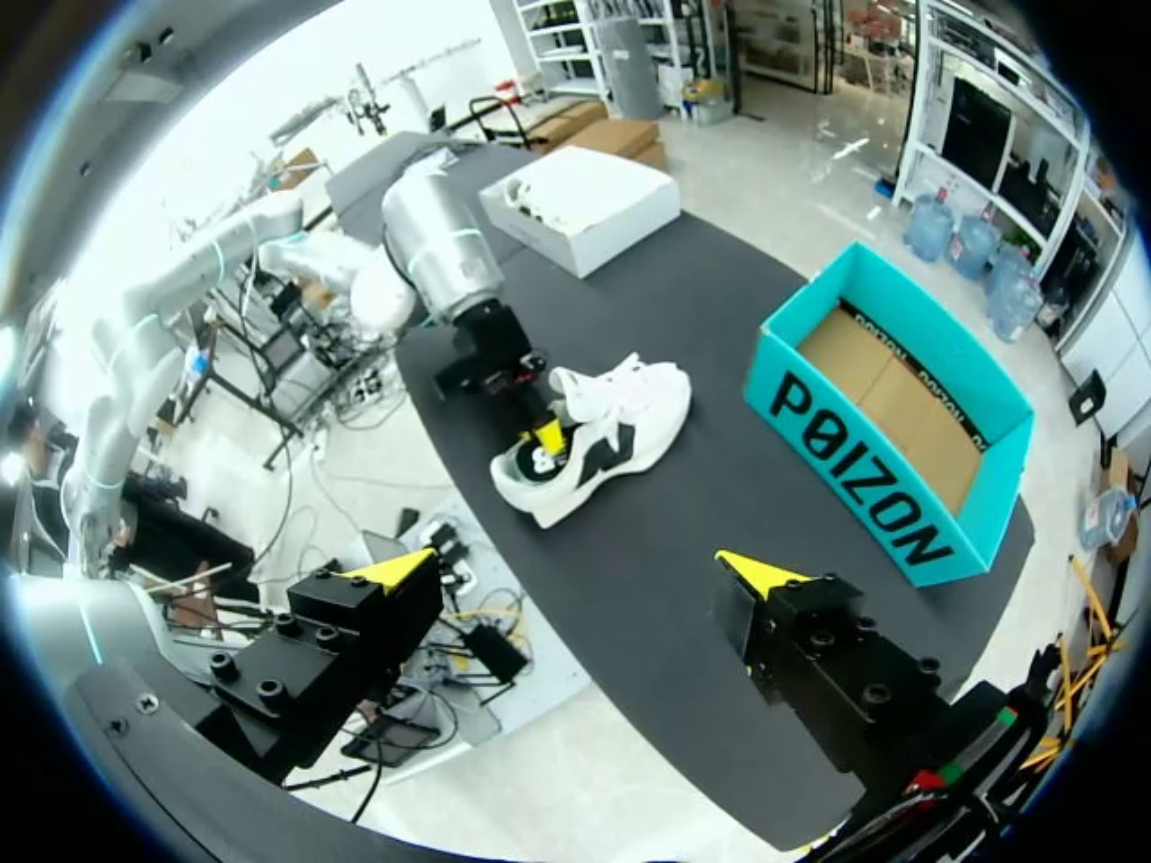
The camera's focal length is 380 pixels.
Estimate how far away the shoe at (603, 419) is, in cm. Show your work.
Real size ≈ 24.4 cm
Edge pixels: (536, 520), (641, 364)
Size in the image = √((641 - 536)² + (520 - 364)²) = 188 px
Distance = focal length × real size / size in the image = 380 × 24.4 / 188 = 49.3 cm
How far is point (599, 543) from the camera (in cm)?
48.1
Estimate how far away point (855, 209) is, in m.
1.687
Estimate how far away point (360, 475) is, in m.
1.576
